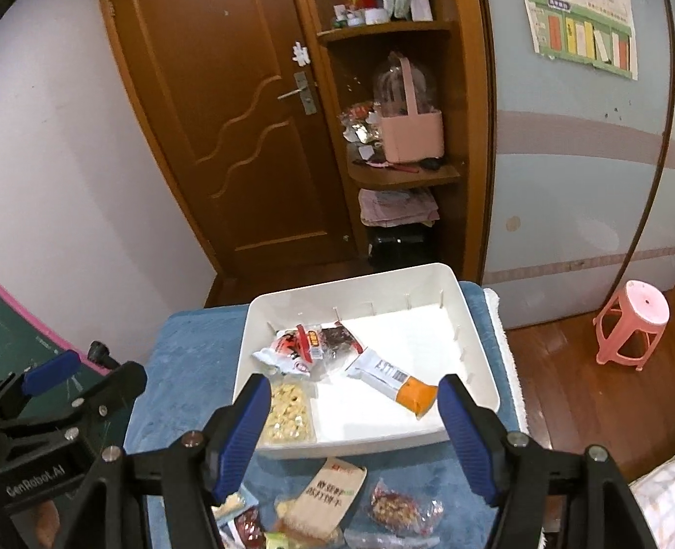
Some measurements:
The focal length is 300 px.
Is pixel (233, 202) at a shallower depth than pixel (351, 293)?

no

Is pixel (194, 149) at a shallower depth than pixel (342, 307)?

no

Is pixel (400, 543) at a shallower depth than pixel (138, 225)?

yes

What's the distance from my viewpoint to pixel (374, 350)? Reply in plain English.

Estimated at 427 millimetres.

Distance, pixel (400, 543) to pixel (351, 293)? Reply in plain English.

Straight line: 350 millimetres.

